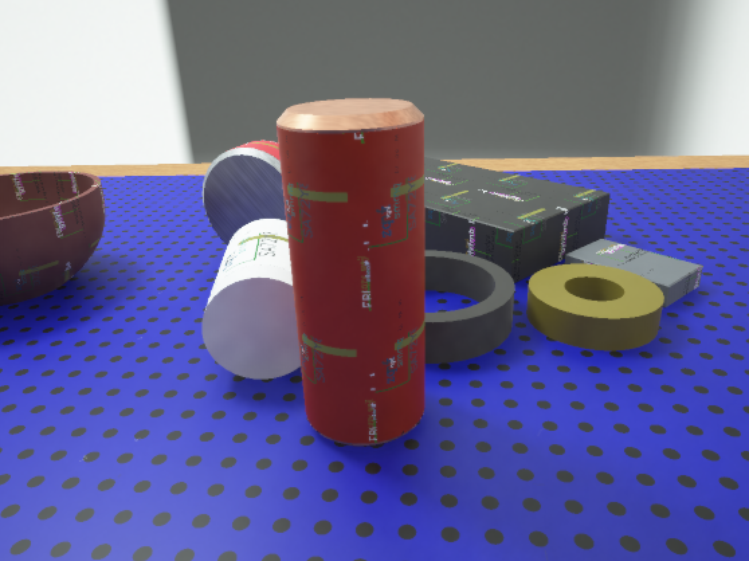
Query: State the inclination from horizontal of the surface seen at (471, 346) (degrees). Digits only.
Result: 90
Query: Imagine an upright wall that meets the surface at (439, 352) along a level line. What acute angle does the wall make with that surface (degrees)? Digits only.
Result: 0
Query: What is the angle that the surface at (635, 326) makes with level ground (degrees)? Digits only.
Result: 90
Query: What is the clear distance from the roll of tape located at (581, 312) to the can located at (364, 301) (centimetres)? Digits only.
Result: 9
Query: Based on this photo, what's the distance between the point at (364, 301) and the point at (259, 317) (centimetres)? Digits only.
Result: 8
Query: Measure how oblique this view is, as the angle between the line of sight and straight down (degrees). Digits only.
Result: 65
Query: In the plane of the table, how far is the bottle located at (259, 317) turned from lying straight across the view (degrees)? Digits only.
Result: 83
